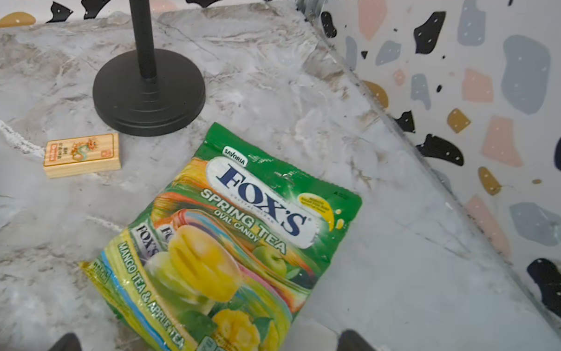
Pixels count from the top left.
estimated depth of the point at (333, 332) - 0.220 meters
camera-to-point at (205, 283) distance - 0.183 meters
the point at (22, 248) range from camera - 0.189 meters
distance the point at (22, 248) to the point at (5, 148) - 0.100 meters
